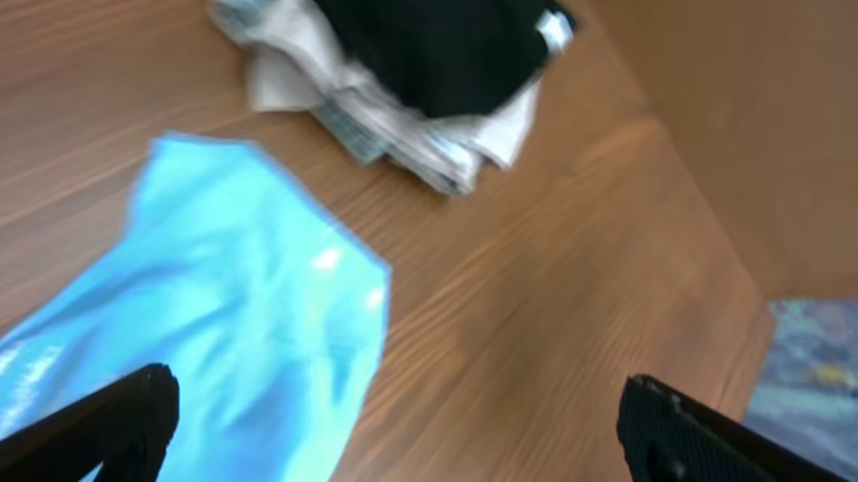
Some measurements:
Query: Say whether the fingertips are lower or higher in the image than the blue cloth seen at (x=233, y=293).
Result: lower
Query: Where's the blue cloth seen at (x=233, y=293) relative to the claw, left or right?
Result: left
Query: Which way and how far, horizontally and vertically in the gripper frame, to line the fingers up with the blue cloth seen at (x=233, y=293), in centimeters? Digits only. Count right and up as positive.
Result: (-12.6, -12.7)
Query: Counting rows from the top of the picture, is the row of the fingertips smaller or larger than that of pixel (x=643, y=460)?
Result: smaller
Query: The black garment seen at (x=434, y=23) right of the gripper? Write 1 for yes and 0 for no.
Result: 1
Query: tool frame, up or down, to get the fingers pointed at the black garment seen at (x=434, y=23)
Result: up
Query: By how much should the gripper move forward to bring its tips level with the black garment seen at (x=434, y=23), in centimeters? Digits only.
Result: 29.7
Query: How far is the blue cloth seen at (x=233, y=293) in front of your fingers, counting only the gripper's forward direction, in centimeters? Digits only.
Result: 21.9
